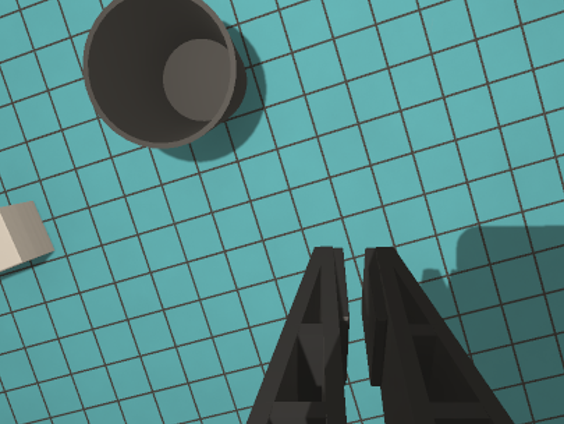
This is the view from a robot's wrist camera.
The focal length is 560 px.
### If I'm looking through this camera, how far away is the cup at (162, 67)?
37.0 centimeters

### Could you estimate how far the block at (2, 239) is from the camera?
37.3 centimeters

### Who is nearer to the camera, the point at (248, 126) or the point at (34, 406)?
the point at (248, 126)

